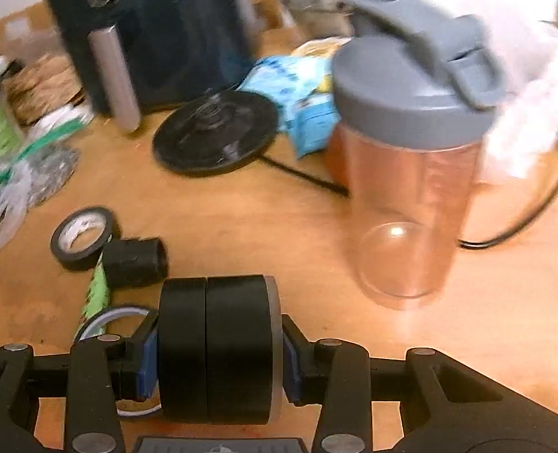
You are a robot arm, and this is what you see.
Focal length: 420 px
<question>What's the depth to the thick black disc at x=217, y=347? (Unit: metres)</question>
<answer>Roughly 0.116 metres.</answer>
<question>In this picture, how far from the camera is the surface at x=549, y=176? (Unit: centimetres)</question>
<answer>Roughly 35.8 centimetres.</answer>
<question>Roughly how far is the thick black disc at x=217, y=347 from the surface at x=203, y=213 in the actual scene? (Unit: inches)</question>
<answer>Roughly 11.5 inches.</answer>
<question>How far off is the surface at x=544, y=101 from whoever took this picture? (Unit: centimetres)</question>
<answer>Roughly 29.6 centimetres.</answer>
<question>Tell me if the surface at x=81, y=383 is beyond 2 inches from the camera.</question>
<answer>Yes.</answer>
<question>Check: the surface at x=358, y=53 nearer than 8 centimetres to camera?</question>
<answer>No.</answer>
